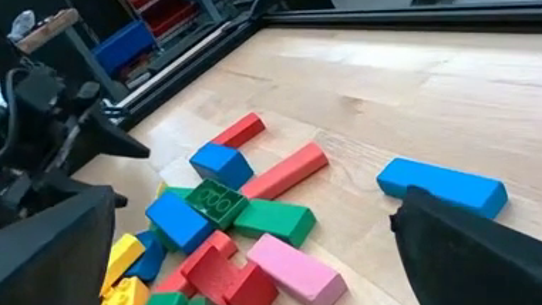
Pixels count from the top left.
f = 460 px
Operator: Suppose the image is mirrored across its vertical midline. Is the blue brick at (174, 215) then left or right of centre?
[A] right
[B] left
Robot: A
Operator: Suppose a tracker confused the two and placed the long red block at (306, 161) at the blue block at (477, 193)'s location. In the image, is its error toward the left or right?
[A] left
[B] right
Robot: B
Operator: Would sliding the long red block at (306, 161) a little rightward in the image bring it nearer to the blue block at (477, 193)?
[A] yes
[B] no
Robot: A
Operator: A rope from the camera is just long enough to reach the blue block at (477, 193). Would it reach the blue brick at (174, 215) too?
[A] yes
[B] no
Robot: B
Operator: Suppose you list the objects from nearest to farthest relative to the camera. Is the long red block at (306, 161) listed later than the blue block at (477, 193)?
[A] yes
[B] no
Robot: A
